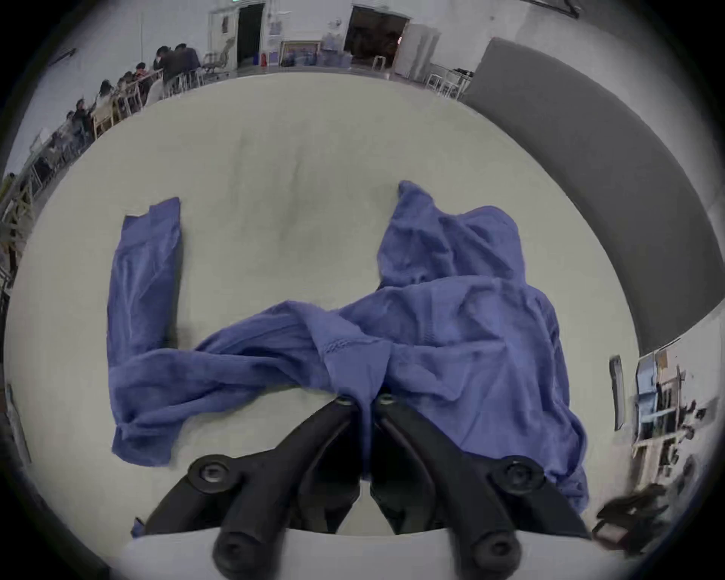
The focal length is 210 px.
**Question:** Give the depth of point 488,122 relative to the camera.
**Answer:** I'd estimate 67.7 cm.

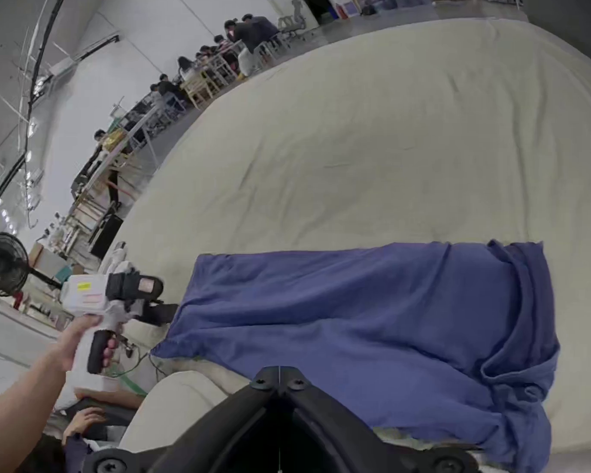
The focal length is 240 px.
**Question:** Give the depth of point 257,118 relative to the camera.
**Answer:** I'd estimate 74.1 cm.

